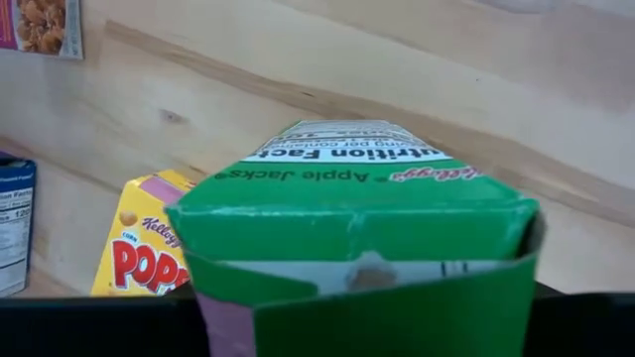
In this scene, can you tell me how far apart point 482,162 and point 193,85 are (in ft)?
0.618

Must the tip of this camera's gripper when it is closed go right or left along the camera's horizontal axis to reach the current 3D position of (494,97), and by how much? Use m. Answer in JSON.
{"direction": "right", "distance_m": 0.087}

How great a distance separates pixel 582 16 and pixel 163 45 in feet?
0.803

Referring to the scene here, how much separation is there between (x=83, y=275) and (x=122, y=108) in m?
0.148

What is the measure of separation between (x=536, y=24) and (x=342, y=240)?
7.23 inches

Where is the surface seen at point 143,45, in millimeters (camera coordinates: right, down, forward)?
(-120, -93, 223)

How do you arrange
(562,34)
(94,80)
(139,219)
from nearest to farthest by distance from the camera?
(562,34), (139,219), (94,80)

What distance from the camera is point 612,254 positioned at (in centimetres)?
17.4

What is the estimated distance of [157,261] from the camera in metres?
0.198

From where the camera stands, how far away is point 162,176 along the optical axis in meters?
0.209

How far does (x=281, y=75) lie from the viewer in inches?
7.99

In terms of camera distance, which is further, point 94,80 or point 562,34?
point 94,80

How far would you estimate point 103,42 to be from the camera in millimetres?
230

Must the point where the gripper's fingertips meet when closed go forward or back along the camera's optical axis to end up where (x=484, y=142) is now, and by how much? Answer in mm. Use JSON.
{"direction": "forward", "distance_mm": 71}

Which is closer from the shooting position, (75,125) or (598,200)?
(598,200)

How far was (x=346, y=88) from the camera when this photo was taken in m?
0.194

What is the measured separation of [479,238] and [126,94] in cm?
25.5

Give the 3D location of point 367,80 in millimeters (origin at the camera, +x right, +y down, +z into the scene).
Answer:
(30, -58, 191)

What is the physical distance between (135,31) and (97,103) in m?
0.062

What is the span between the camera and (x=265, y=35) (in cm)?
20.1

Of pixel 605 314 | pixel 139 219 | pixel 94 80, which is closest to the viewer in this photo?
pixel 605 314

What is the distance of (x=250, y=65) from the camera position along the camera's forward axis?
0.678ft

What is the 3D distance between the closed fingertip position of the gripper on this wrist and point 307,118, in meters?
0.111

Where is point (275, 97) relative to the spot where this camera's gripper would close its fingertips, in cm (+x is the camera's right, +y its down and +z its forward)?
(-3.6, -7.0, 9.7)

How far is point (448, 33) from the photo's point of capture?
17.6 centimetres

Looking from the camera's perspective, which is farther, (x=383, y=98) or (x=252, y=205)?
(x=383, y=98)

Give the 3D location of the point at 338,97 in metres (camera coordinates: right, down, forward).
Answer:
(0.014, -0.049, 0.196)
